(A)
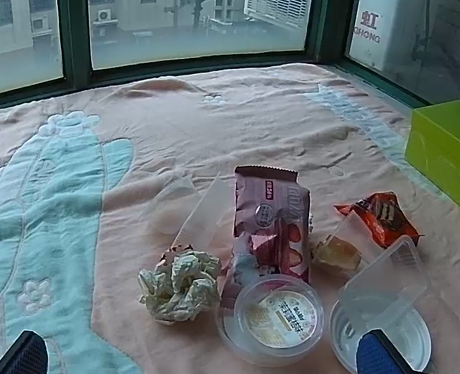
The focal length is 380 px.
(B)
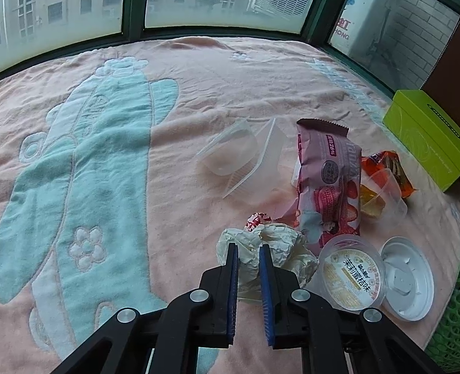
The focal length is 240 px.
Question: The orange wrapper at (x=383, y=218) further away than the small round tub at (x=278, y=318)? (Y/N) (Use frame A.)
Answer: Y

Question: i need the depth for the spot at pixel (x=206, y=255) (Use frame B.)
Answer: The spot at pixel (x=206, y=255) sits 184 mm from the camera.

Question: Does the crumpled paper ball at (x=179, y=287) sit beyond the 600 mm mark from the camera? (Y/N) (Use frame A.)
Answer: N

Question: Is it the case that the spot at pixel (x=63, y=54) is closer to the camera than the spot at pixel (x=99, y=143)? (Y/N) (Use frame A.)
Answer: N

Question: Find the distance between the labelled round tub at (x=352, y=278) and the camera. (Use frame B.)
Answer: The depth of the labelled round tub at (x=352, y=278) is 161 mm.

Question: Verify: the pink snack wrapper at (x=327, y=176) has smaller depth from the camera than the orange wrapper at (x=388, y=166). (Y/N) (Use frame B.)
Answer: Y

